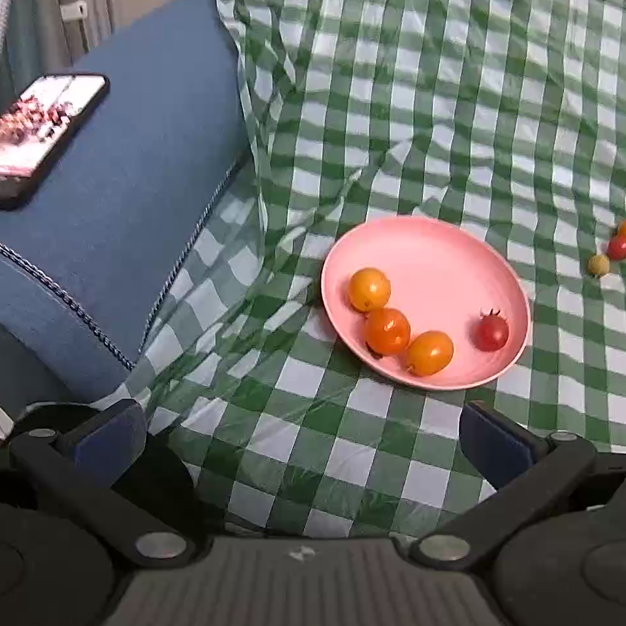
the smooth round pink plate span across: 19.8 centimetres
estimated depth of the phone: 27.9 centimetres
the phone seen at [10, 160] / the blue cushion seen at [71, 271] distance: 9.7 centimetres
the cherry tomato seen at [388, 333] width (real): 3.8 centimetres
